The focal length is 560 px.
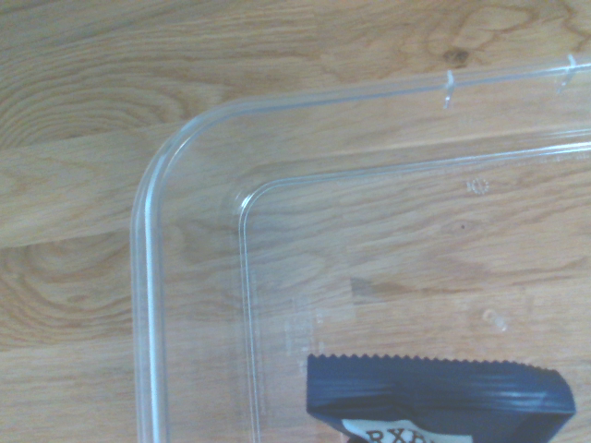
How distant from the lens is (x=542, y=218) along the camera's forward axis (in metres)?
0.260

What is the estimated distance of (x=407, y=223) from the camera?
0.266 metres

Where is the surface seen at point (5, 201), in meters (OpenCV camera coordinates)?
(-0.149, -0.007, 0.289)

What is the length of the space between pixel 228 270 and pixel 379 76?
0.395ft

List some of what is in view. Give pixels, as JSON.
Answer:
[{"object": "container", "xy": [162, 174]}]

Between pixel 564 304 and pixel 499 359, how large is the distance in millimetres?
39

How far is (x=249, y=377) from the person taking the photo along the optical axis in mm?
267

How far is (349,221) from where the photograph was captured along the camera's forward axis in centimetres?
26.9

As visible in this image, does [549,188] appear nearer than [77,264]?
Yes

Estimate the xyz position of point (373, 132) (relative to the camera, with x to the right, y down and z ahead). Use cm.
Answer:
(3.7, -4.1, 27.2)

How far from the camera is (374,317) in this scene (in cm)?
26.4

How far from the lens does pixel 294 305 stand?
0.268 m

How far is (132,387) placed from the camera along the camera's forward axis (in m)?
0.272

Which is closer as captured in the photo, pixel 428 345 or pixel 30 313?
pixel 428 345

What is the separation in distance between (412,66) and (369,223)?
7.9cm

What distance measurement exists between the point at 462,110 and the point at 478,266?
0.074 m

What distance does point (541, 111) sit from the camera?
26.4 centimetres
